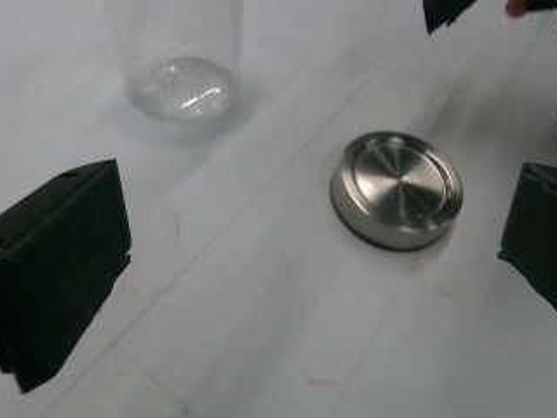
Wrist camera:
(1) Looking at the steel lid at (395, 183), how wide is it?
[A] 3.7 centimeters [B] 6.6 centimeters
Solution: [B]
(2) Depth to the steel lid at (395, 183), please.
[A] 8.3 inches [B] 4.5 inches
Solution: [A]
